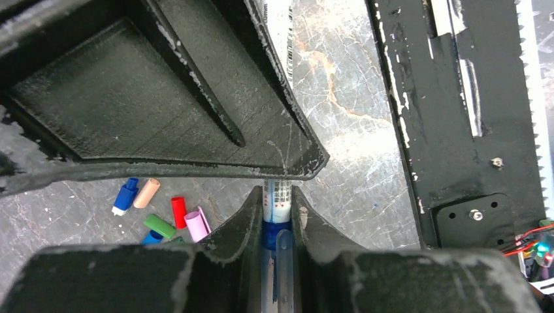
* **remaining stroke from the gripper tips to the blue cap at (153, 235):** 3.9 centimetres
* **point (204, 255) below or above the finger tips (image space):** below
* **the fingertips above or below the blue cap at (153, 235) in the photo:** above
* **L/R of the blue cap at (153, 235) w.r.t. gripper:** left
